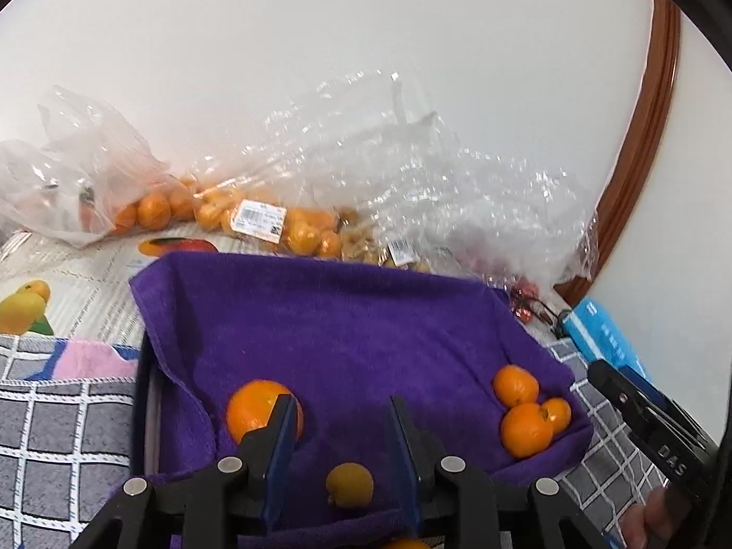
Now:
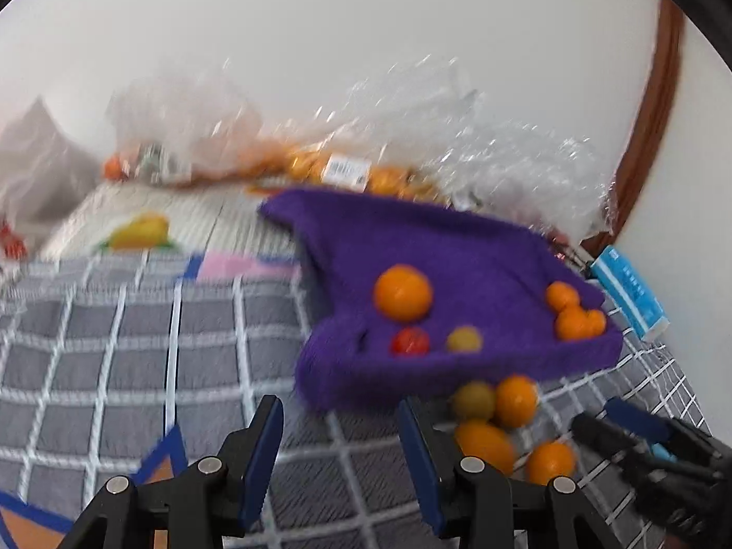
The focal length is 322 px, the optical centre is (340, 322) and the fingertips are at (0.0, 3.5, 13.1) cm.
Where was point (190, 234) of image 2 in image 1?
[67, 307]
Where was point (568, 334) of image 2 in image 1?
[518, 444]
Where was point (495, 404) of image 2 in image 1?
out of view
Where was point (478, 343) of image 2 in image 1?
[368, 487]
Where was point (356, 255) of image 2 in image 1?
[234, 345]
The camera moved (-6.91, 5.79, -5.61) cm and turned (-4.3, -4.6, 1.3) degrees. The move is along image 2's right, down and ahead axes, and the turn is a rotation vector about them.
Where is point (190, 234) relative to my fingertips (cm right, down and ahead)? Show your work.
In image 1: (67, 307)
Lens distortion: too large to triangulate
Depth by eye ~ 25.4 cm
Right of the camera ~ -13.2 cm
Down from the camera ~ -7.8 cm
Offset = (right, down, depth) - fingertips = (-13.2, -7.8, 25.4) - (0.0, 3.5, 13.1) = (-13.2, -11.3, 12.3) cm
If I closed now, would that point be between the fingertips? no
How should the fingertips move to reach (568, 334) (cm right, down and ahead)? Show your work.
In image 1: (518, 444)
Lens distortion: too large to triangulate
Depth by eye ~ 24.6 cm
Right of the camera ~ 21.4 cm
Down from the camera ~ 1.1 cm
Offset = (right, down, depth) - fingertips = (21.4, 1.1, 24.6) - (0.0, 3.5, 13.1) = (21.4, -2.4, 11.5) cm
If I closed now, would that point be between the fingertips? no
